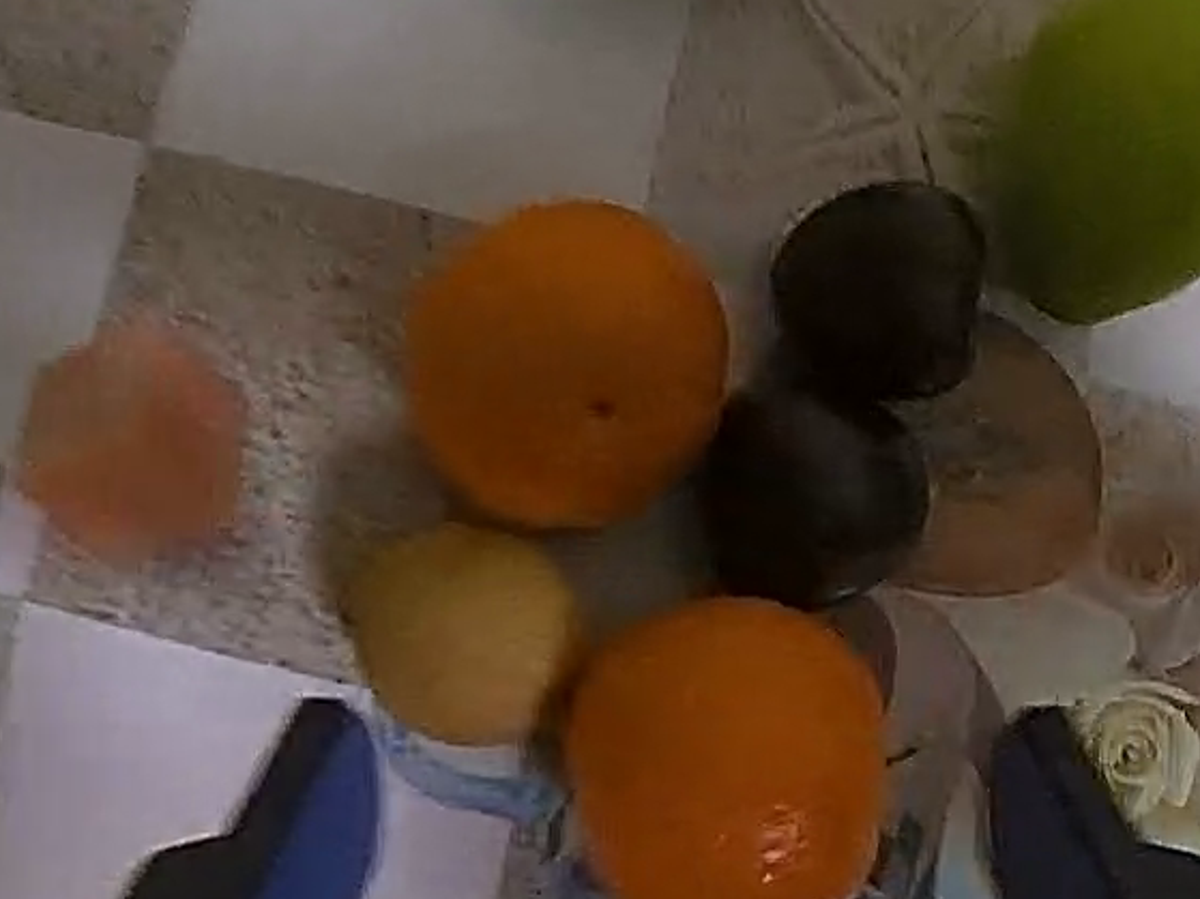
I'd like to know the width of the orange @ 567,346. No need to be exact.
The physical width of the orange @ 567,346 comes out to 4 cm.
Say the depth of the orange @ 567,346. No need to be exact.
Along the camera's viewing axis, the orange @ 567,346 is 14 cm out.
